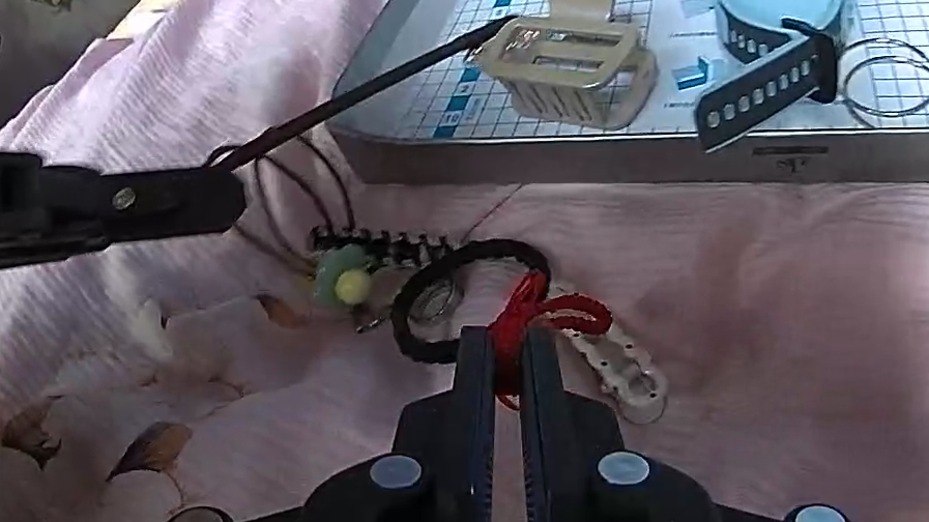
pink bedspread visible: Yes.
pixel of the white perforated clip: (x=621, y=370)
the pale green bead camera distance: 207 mm.
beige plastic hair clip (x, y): (x=574, y=63)
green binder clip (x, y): Can't see any green binder clip.
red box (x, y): Not in the image.
